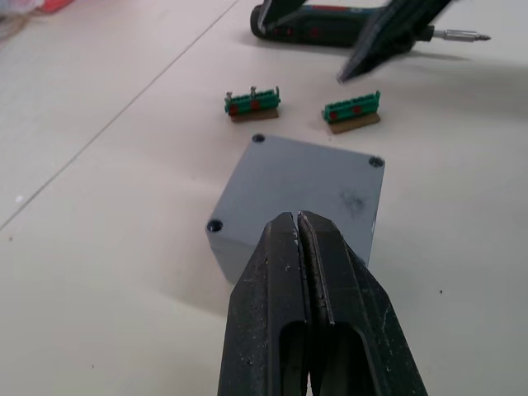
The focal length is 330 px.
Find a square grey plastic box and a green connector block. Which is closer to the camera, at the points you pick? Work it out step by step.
Square grey plastic box: at (283, 175), depth ≈ 17.1 cm
Green connector block: at (338, 111), depth ≈ 26.8 cm
Compare the depths: 17.1 < 26.8
Closer to the camera: square grey plastic box
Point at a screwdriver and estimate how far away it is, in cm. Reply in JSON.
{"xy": [316, 25], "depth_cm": 33.8}
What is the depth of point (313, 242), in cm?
7.3
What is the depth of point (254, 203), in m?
0.16
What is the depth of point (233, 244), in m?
0.15
